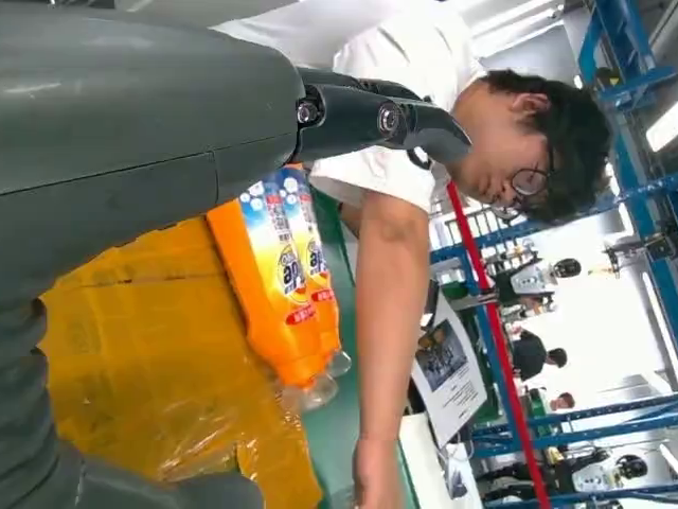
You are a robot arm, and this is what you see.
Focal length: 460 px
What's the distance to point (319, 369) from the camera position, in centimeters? About 47.9 cm.
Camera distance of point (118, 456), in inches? That's 11.7 in.
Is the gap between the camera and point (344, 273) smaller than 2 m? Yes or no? yes
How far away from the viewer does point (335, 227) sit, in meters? Its depth is about 0.846 m.
